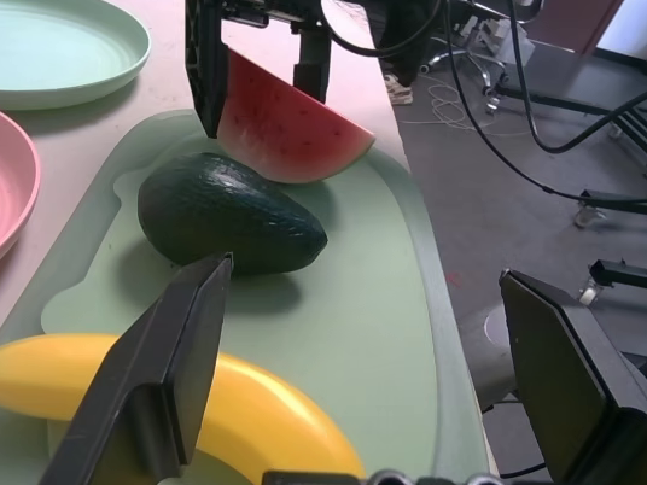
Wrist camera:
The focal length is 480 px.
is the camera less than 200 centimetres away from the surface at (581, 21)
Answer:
no
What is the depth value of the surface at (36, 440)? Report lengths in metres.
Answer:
0.178 metres
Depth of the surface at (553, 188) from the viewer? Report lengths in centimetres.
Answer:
213.9 centimetres
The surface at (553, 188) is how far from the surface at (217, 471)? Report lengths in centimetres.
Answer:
225.8 centimetres
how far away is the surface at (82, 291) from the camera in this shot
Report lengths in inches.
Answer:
9.2 inches
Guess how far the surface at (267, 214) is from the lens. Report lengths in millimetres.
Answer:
230 millimetres
